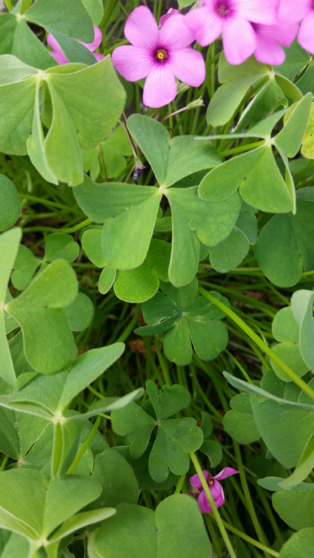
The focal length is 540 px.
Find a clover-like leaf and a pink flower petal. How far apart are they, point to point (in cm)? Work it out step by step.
Clover-like leaf: pixel (261, 165), depth ≈ 12.9 cm
Pink flower petal: pixel (238, 39), depth ≈ 12.0 cm
Difference in the image plane ≈ 2.7 cm
Depth difference = 12.9 - 12.0 = 0.9 cm
Total distance = √(difference in the image plane² + depth difference²) = √(2.7² + 0.9²) = 2.8 cm
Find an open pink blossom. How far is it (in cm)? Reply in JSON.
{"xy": [158, 56], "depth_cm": 13.5}
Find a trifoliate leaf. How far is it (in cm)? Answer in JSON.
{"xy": [167, 431], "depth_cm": 15.7}
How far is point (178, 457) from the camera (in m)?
0.152
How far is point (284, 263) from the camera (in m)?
0.159
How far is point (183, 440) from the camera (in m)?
0.153
